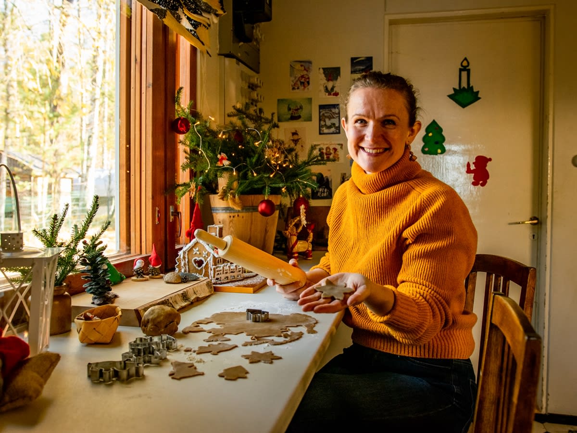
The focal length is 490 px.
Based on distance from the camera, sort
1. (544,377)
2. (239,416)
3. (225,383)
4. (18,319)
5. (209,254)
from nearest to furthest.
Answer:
(239,416) → (225,383) → (18,319) → (209,254) → (544,377)

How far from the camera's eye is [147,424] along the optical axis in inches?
24.6

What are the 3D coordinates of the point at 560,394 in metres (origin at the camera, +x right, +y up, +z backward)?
(1.46, -0.96, -2.61)

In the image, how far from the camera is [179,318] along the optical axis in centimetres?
105

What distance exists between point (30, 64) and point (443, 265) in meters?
1.07

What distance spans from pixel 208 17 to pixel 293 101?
39.5 inches

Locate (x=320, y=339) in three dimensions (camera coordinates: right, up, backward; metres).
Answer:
(0.07, -0.26, -1.03)

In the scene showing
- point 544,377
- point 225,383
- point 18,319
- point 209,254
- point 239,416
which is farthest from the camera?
point 544,377

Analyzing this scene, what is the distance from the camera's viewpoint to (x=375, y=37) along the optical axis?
277cm

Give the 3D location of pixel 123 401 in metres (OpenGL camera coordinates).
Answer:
(-0.24, -0.26, -0.70)

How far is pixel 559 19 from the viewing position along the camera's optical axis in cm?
255

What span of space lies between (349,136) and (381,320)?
0.48m

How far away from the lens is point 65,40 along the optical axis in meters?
1.32

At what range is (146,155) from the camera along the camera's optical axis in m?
1.70

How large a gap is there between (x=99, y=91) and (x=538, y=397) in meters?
2.61

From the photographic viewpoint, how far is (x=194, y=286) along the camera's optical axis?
1.35 m

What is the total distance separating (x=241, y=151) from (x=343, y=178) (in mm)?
1082

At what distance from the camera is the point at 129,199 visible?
166 cm

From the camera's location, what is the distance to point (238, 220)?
5.73 feet

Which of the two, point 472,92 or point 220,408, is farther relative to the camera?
point 472,92

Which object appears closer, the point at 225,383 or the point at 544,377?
the point at 225,383

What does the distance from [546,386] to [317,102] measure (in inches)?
79.4

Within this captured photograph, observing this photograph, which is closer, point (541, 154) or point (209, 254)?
point (209, 254)
